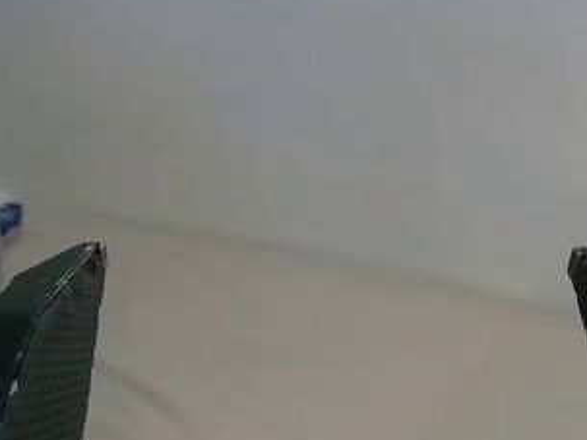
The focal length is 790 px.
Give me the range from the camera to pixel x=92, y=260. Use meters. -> 0.106 meters
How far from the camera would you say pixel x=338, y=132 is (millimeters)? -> 818 millimeters
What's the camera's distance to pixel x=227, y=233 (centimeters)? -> 89.4 centimeters
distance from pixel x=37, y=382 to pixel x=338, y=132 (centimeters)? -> 74.7 centimeters
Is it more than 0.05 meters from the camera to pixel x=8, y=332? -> yes
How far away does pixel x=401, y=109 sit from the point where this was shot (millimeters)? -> 795 millimeters
